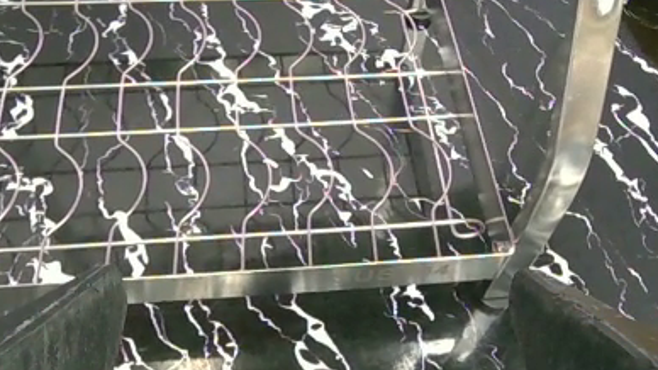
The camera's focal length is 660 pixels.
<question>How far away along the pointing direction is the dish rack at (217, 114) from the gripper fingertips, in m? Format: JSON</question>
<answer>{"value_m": 0.288}</answer>
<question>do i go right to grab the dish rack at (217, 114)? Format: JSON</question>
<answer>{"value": false}</answer>
